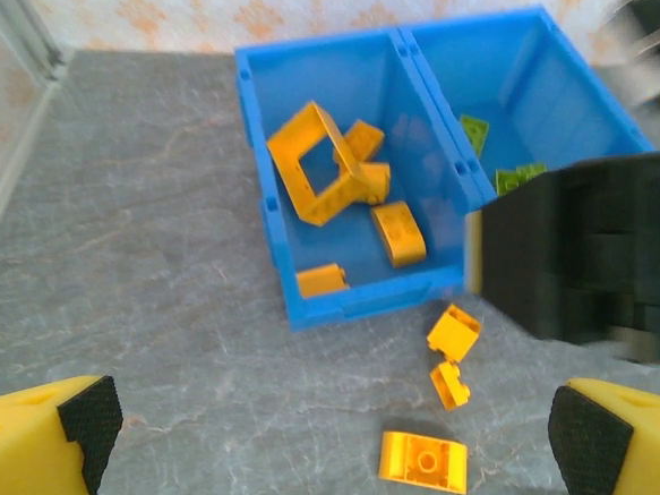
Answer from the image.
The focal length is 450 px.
To line up with the gripper, should the orange brick @ (422, 462) travel right or left across the picture? Answer in JSON.
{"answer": "left"}
If the robot picked up the large open frame brick @ (313, 164), which horizontal direction would it need to carry it to reach the orange brick @ (422, 462)? Answer in JSON.
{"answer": "right"}
The orange brick @ (422, 462) is the goal: which vertical direction on screen gets the large open frame brick @ (313, 164) there? Answer in JSON.
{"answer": "down"}
If the robot picked up the large open frame brick @ (313, 164) and carried it to the orange brick @ (422, 462), would that object end up farther from the camera or closer to it than where it started? Answer in JSON.
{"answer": "closer"}
